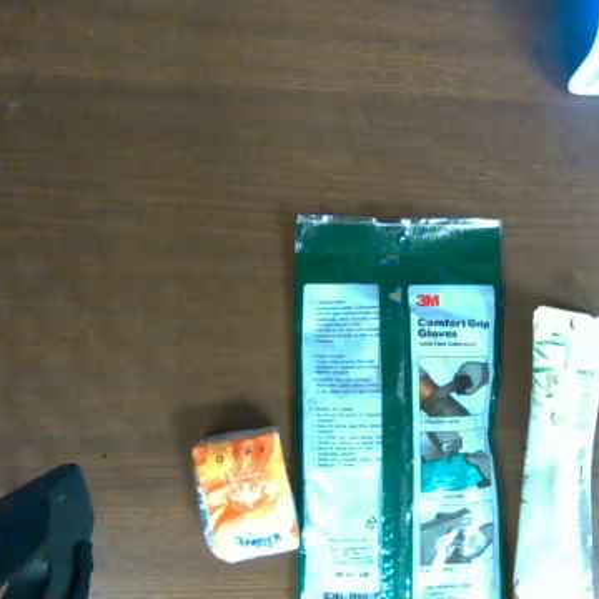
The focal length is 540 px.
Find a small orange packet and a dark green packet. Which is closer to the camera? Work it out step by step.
Small orange packet: pixel (247, 504), depth: about 32.7 cm
Dark green packet: pixel (398, 301), depth: about 36.1 cm
Comparison: 32.7 < 36.1
Closer to the camera: small orange packet
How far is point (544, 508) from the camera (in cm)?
34.4
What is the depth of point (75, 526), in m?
0.091
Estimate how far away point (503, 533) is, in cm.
35.7
